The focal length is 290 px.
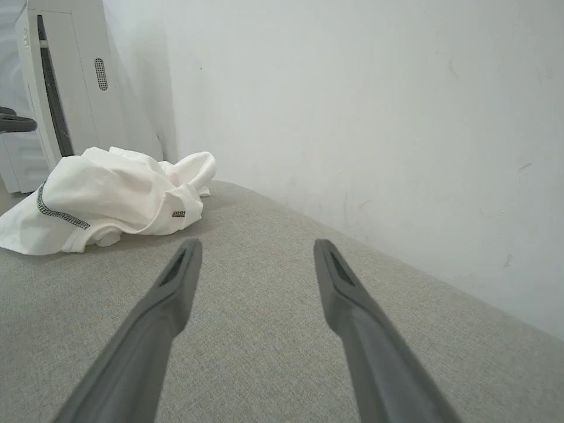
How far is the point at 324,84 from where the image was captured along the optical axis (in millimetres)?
543

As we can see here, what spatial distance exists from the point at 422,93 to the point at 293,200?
34.2cm

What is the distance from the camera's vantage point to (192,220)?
1.166ft

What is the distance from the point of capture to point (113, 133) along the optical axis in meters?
0.870

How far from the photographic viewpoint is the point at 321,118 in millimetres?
567

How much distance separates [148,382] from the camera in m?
0.064

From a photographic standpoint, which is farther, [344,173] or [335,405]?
[344,173]

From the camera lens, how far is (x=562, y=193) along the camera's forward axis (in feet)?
1.161

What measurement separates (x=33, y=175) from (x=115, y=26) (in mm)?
760

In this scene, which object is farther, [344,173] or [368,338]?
[344,173]

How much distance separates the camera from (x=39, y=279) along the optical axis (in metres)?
0.270

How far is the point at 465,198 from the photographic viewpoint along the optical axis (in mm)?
431

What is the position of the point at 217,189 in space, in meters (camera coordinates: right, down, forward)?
(-0.123, -0.041, 0.541)

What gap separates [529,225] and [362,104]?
11.49 inches

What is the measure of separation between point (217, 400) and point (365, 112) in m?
0.468

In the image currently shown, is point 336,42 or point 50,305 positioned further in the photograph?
point 336,42

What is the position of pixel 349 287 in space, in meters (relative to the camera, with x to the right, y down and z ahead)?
(0.019, 0.022, 0.085)

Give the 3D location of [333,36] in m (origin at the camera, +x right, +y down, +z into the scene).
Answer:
(0.089, -0.303, 0.502)

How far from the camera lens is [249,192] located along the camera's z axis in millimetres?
545

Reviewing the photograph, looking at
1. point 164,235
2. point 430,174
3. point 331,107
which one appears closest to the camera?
point 164,235

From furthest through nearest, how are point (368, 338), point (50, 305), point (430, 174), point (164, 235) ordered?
point (430, 174) > point (164, 235) > point (50, 305) > point (368, 338)

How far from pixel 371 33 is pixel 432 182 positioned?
0.250 metres

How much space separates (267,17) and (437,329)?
0.627 meters
